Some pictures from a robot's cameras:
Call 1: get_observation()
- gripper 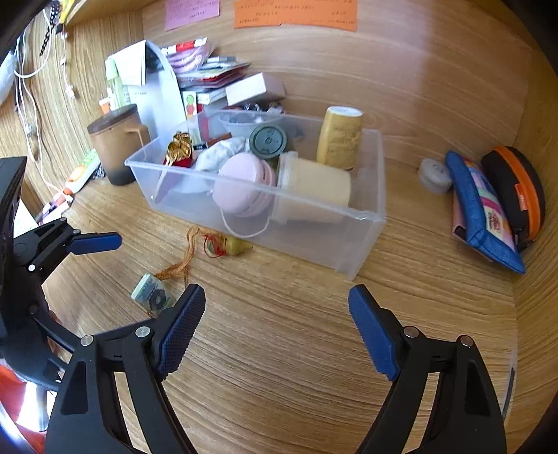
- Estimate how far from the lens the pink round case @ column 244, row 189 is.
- 15.2 cm
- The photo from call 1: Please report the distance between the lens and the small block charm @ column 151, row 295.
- 14.0 cm
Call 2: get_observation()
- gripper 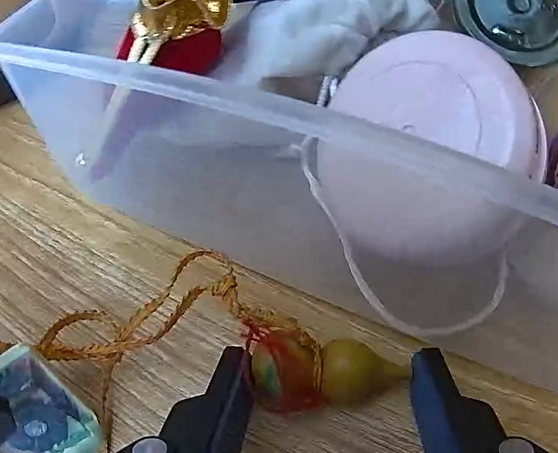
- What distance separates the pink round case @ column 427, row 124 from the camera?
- 10.7 cm
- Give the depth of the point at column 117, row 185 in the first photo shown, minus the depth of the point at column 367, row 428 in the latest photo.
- 16.4 cm
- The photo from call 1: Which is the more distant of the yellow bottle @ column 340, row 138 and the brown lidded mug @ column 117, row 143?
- The brown lidded mug
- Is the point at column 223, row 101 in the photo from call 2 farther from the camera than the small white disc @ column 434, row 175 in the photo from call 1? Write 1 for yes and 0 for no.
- 0
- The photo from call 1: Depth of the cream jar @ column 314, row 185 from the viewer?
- 17.6 cm
